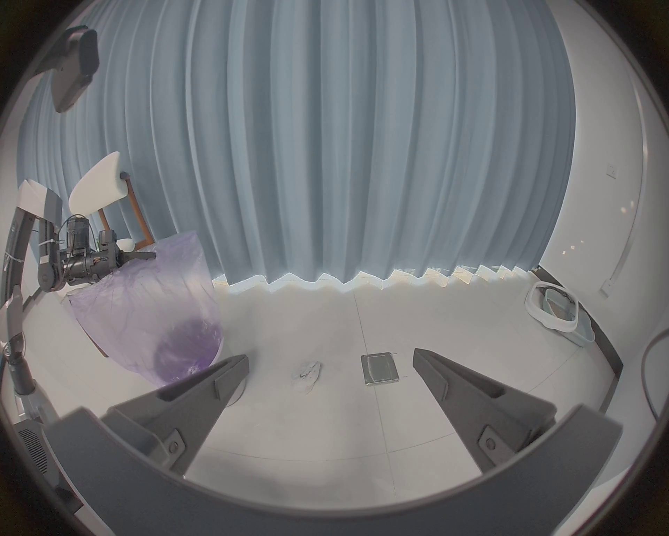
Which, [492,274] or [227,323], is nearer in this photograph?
[227,323]

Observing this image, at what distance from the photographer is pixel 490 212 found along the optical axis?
661 mm

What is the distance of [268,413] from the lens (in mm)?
441

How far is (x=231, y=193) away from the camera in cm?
67.1

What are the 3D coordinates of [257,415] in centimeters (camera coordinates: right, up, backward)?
(-23.3, -44.6, -43.1)

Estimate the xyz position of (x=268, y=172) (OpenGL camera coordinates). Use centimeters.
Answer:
(-25.8, 37.9, -63.9)

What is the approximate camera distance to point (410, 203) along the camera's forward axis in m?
0.694

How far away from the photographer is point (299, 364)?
588 mm

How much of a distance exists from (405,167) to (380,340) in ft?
2.181

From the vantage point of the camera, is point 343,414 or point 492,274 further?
point 492,274

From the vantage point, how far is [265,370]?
0.560m

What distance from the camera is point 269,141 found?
22.85 inches

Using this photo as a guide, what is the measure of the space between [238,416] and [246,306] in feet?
1.605

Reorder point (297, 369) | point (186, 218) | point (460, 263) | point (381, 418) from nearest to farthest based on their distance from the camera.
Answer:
point (381, 418)
point (297, 369)
point (186, 218)
point (460, 263)

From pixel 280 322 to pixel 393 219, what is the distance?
0.651 metres

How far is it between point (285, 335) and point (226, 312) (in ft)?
1.079

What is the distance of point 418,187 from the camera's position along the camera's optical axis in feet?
2.128

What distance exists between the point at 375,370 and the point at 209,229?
88.6 cm

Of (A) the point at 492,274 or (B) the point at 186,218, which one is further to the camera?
(A) the point at 492,274

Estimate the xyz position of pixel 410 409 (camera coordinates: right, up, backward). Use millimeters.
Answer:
(240, -438, -450)

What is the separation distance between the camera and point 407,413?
17.29 inches

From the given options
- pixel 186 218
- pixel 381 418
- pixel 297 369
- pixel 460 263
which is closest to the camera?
pixel 381 418

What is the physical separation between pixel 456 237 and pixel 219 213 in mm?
1081
